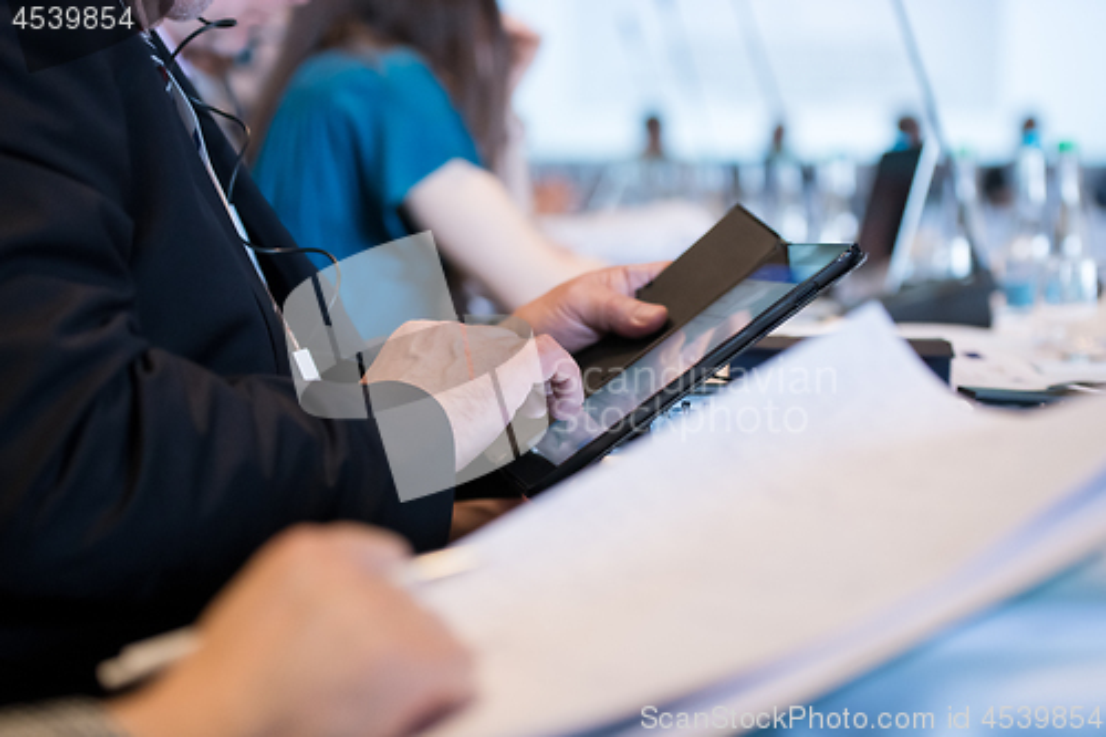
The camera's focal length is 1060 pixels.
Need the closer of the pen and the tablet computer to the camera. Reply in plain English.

The pen, I think.

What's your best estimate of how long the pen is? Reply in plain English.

My estimate is 12.9 cm.

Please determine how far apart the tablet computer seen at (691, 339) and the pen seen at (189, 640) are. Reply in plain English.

Estimated: 33.2 cm.

